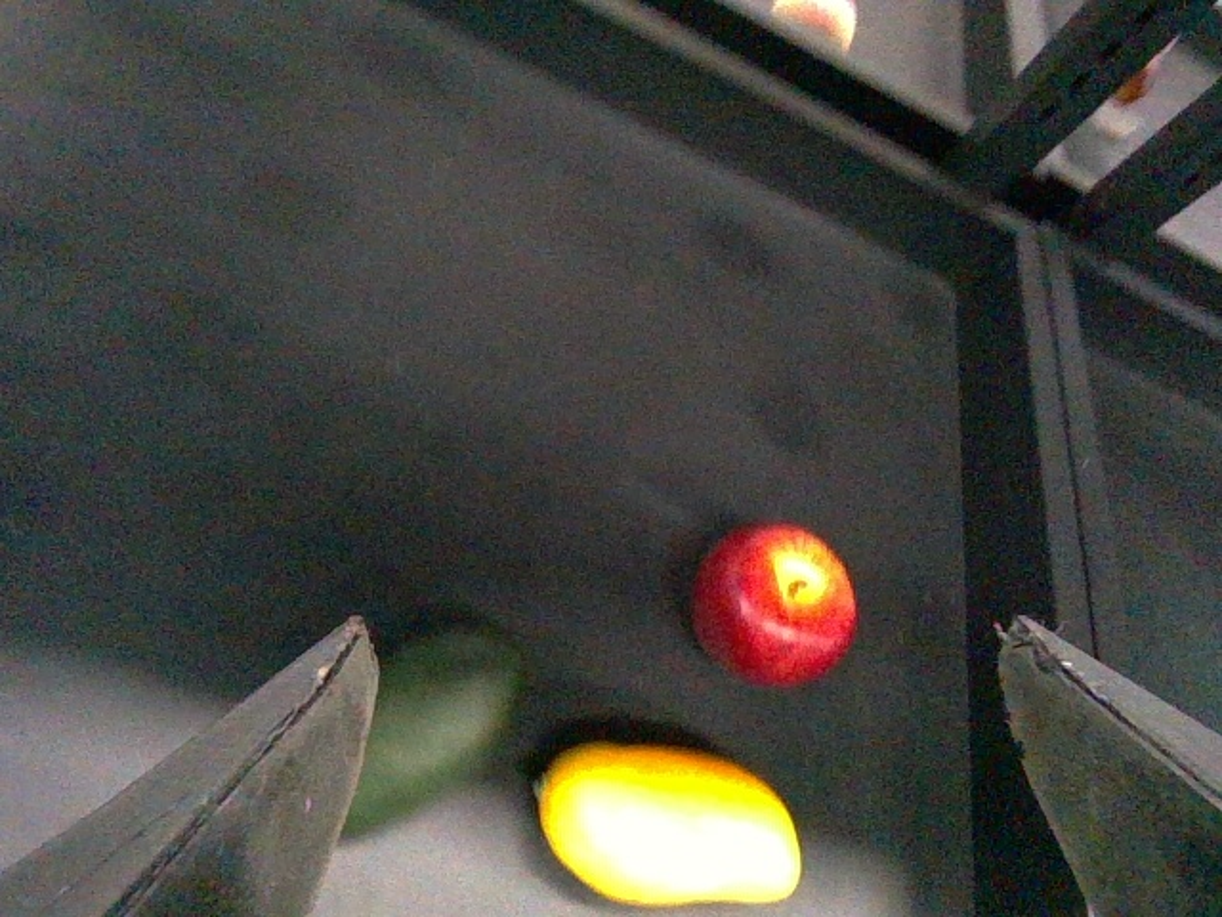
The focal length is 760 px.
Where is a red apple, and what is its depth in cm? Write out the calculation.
Location: (774, 602)
Edges: (692, 605), (856, 605)
Size in pixels = 856 - 692 = 164 px
Real size ≈ 8.7 cm
Distance = focal length × real size / size in pixels = 760 × 8.7 / 164 = 40.3 cm
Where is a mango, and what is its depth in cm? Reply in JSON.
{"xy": [667, 828], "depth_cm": 32.3}
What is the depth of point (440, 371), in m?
0.445
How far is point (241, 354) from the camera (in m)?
0.401
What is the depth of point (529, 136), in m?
0.561
